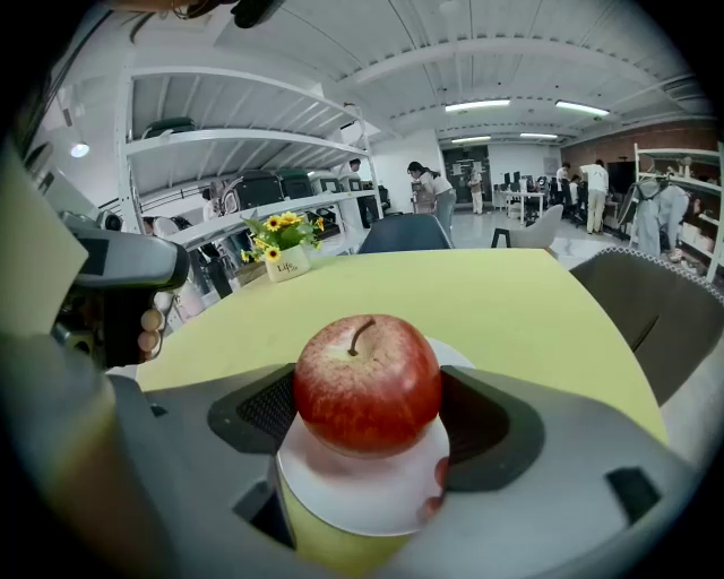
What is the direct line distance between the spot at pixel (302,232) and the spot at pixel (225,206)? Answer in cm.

77.8 centimeters

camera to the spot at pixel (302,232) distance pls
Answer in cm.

42.3 centimeters

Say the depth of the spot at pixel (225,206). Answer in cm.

75.5 centimeters

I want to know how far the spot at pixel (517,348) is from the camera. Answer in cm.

12.6 centimeters

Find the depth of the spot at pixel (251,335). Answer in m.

0.240 meters

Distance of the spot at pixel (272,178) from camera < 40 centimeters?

no

